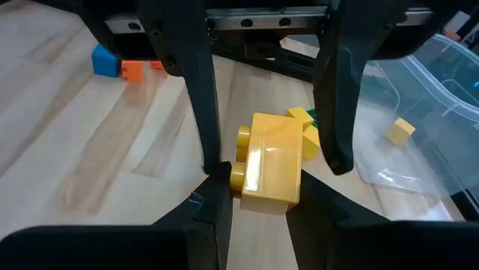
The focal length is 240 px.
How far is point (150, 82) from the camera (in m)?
0.349
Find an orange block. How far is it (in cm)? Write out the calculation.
Position in the image: (132, 67)
Edges: (122, 71), (142, 71)
Size in pixels = 142 - 122 = 20 px
True size ≈ 2.7 cm
Distance = focal length · true size / size in pixels = 240 · 2.7 / 20 = 32.4 cm
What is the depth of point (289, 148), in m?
0.086
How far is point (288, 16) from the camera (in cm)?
12.1
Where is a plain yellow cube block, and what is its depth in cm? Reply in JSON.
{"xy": [401, 130], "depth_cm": 28.2}
